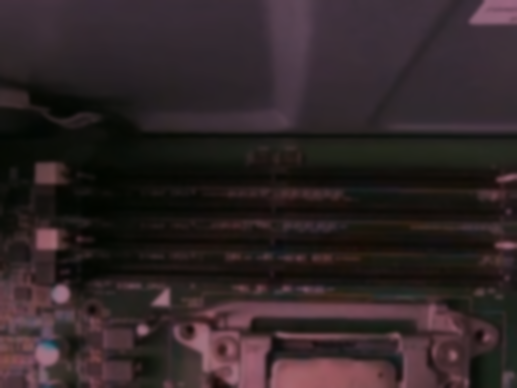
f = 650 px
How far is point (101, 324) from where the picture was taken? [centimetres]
~20.8 cm.
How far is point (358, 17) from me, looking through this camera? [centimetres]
~10.6 cm.
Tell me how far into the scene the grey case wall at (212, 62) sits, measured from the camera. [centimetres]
~14.3 cm.
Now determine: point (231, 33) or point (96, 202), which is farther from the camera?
Point (96, 202).
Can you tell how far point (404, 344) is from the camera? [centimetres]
~19.6 cm.
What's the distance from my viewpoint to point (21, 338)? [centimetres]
~21.0 cm.
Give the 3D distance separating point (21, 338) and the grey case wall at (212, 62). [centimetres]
~12.3 cm.
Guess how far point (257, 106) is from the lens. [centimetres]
~18.6 cm.
